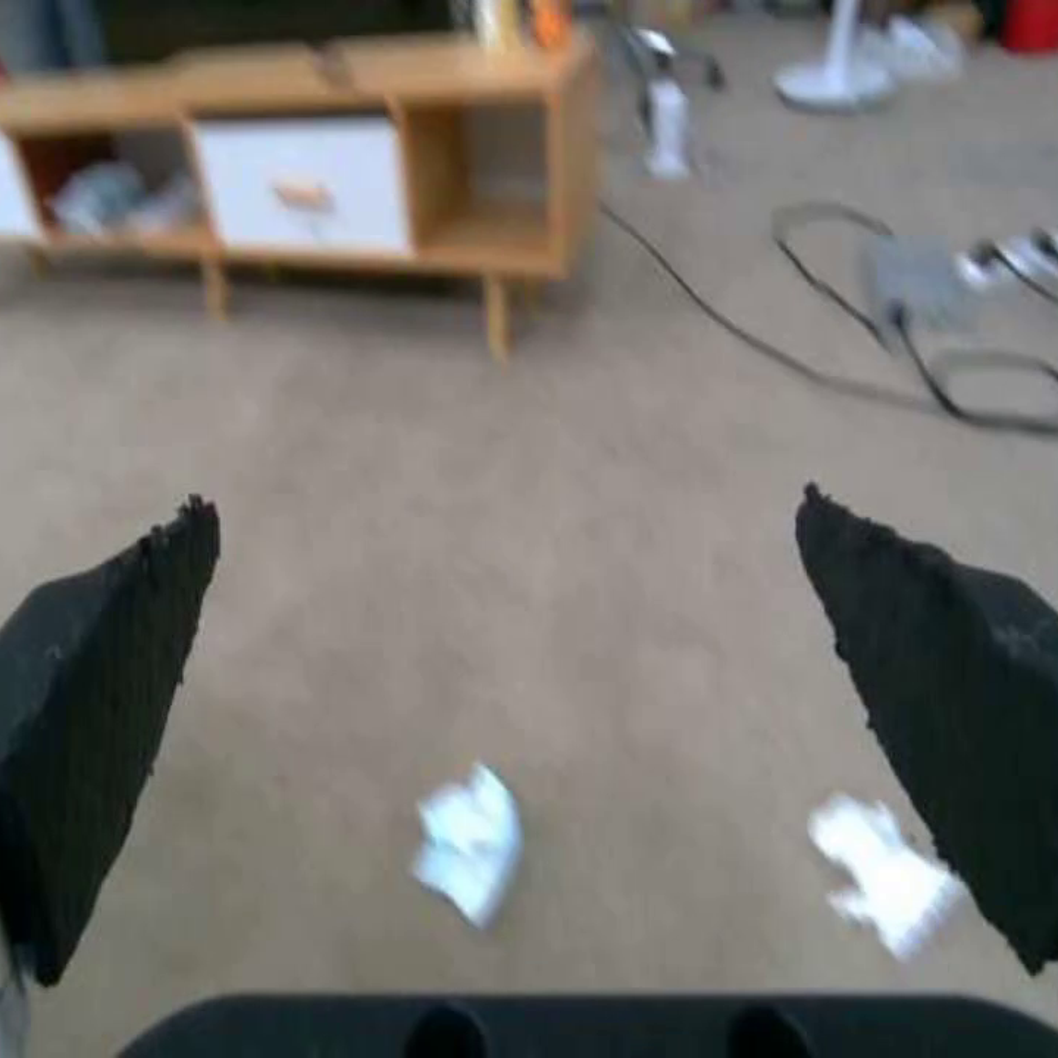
Can the hand, opened 28 centimetres, get around the white tissue seen at 466,861?
1) Yes
2) No

1)

For this image, determine the depth of the white tissue seen at 466,861.
1) 72.5 centimetres
2) 132.0 centimetres

1)

